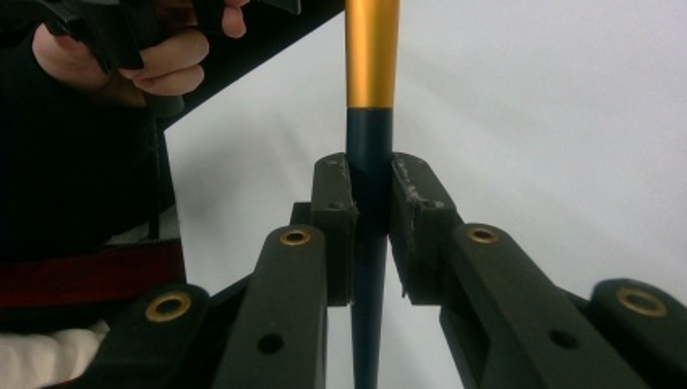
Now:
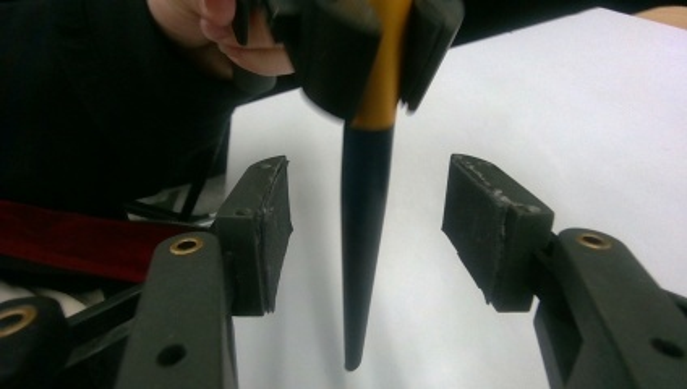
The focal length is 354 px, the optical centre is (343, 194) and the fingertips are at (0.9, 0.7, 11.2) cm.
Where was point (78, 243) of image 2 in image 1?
[61, 282]
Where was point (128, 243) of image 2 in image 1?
[105, 271]
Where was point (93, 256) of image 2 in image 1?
[78, 289]
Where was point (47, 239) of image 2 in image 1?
[33, 286]
